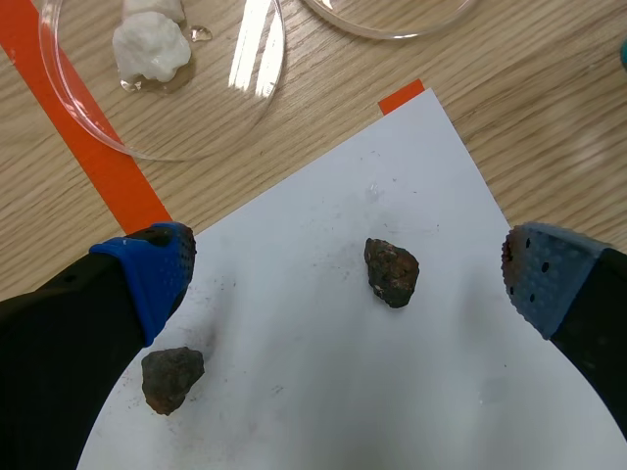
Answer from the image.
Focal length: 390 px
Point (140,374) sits 166 mm from the camera.
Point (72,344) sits 69 mm from the camera.
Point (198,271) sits 162 mm from the camera.
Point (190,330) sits 164 mm from the camera.
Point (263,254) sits 161 mm from the camera.
